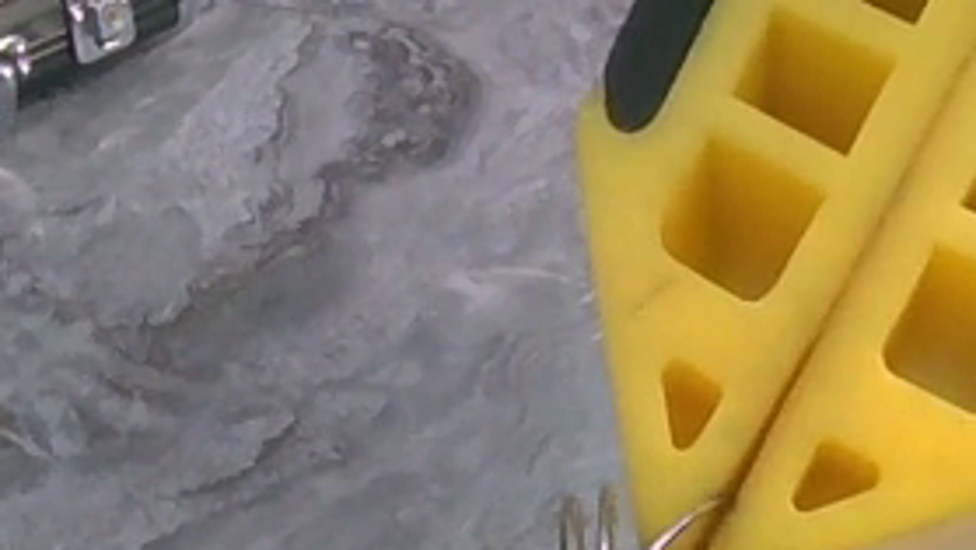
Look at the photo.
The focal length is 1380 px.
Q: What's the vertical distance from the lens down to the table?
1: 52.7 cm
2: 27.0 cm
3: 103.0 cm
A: 2
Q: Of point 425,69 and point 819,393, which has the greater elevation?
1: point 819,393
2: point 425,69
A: 1
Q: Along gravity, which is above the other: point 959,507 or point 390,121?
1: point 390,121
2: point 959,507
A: 2
